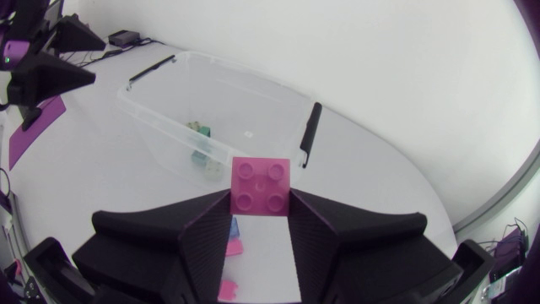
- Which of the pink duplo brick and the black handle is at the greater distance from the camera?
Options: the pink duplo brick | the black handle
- the black handle
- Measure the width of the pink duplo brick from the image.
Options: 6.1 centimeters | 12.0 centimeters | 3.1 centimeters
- 3.1 centimeters
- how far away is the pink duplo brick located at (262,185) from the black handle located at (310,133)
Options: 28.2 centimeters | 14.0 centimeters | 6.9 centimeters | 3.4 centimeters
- 14.0 centimeters
